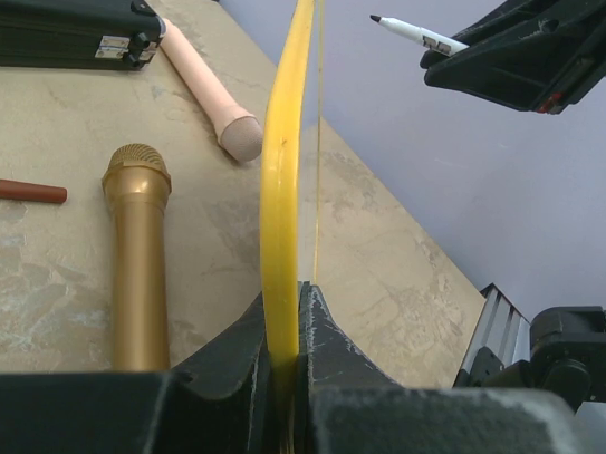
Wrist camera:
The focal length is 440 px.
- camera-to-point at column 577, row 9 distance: 9.7 inches
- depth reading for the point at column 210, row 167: 17.7 inches
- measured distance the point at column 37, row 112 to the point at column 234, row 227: 7.4 inches
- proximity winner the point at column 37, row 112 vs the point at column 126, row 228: The point at column 126, row 228
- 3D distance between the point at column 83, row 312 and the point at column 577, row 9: 13.7 inches
